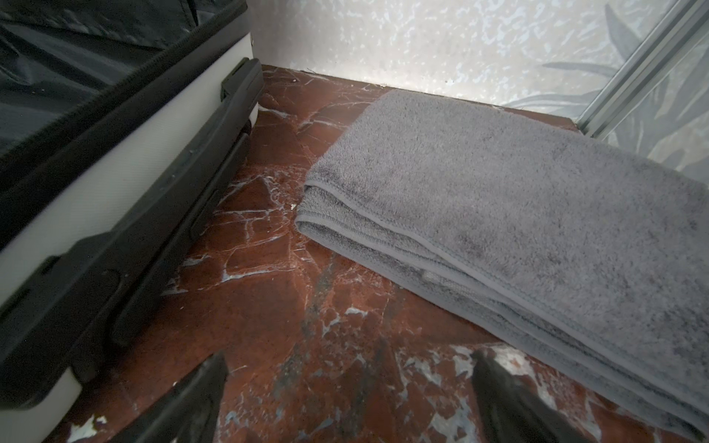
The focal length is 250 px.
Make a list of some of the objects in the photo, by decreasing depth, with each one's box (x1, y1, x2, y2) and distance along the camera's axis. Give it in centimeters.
- gray folded towel: [295, 91, 709, 440]; 17.0 cm
- white and black suitcase: [0, 0, 264, 443]; 10.4 cm

